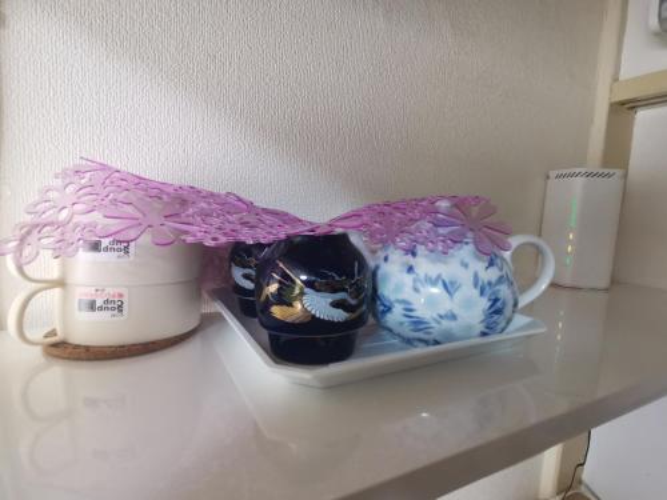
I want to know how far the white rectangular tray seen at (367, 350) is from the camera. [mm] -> Close to 364 millimetres.
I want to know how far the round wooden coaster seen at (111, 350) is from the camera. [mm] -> Close to 349 millimetres.
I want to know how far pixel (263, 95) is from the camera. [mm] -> Close to 488 millimetres.
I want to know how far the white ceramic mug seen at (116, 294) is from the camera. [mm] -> Close to 341 millimetres.
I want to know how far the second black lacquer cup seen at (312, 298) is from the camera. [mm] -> Close to 302 millimetres.
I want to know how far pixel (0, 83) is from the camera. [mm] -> Close to 381 millimetres.
